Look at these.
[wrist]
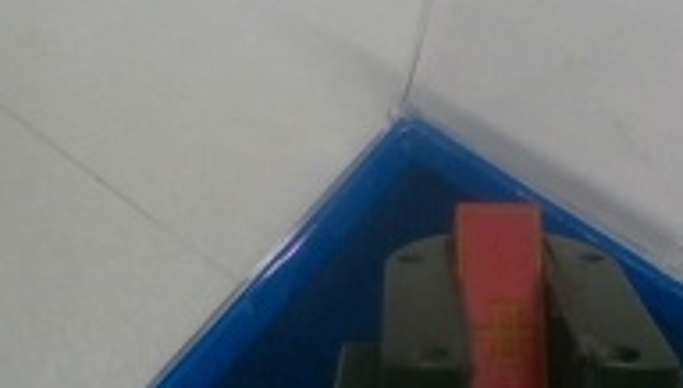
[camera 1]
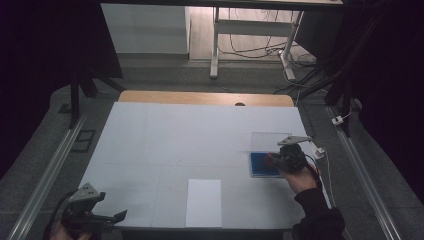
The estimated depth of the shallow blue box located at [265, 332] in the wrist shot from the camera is 15.1 cm.
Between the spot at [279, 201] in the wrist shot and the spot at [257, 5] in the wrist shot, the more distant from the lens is the spot at [257, 5] in the wrist shot.
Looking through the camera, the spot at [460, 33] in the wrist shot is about 20.3 cm away.
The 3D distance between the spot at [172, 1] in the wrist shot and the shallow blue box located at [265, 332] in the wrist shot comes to 10.8 cm.
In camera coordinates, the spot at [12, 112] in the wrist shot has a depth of 20.6 cm.
